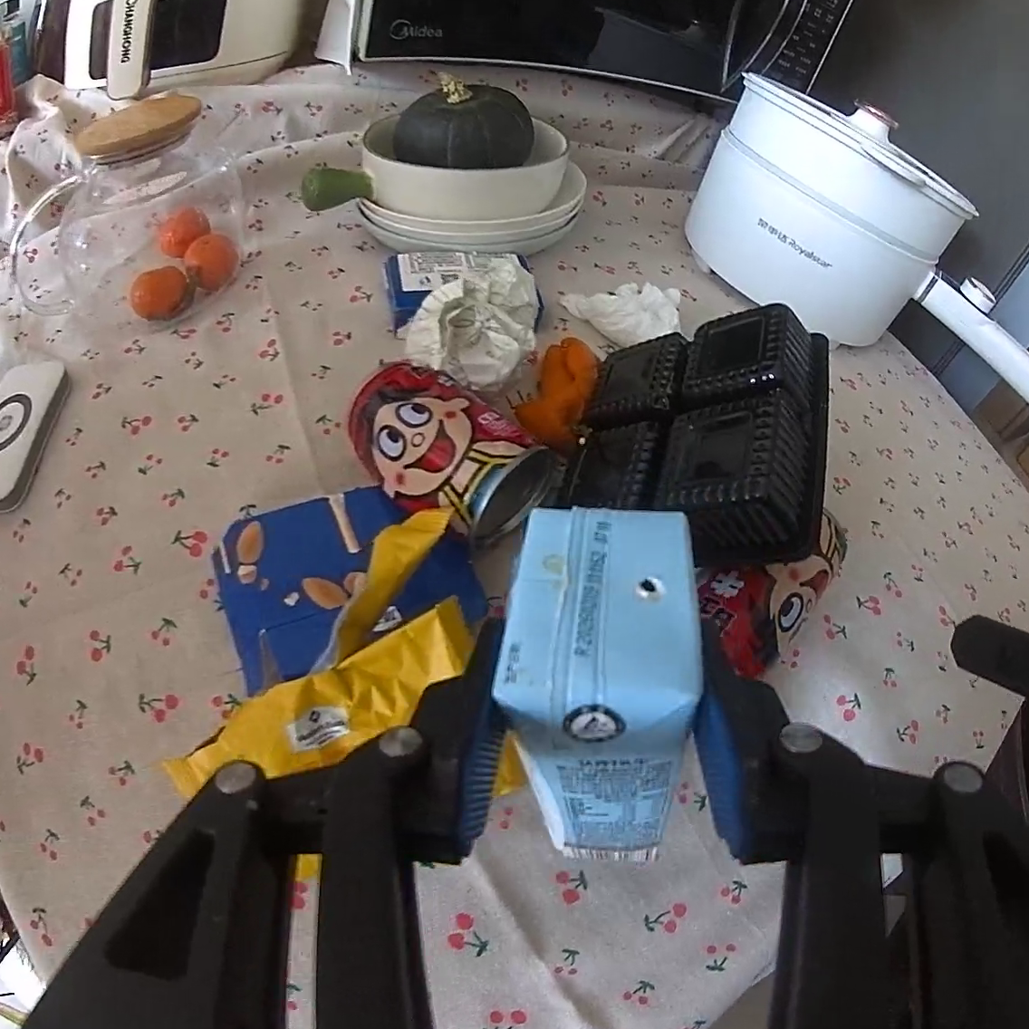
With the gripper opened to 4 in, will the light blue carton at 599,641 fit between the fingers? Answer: Yes
